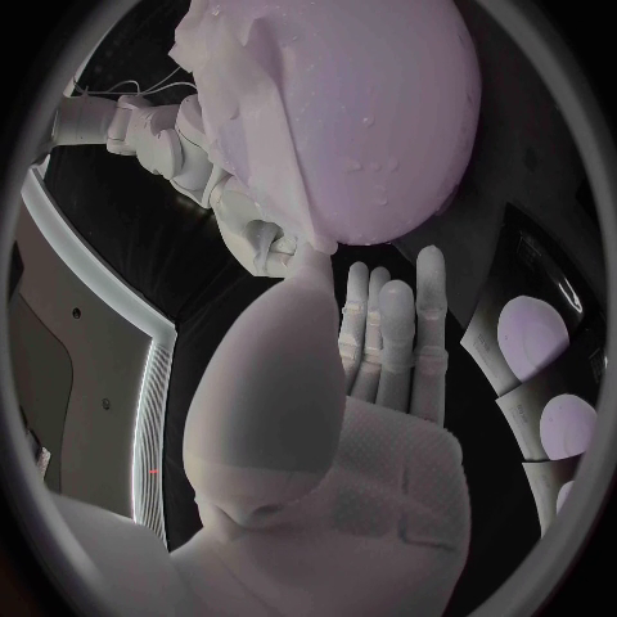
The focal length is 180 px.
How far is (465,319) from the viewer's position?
7.21 inches

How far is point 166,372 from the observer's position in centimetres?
99.0

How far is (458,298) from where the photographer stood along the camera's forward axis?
0.186 m

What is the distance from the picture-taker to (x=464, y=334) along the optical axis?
7.32 inches

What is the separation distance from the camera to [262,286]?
3.033 ft
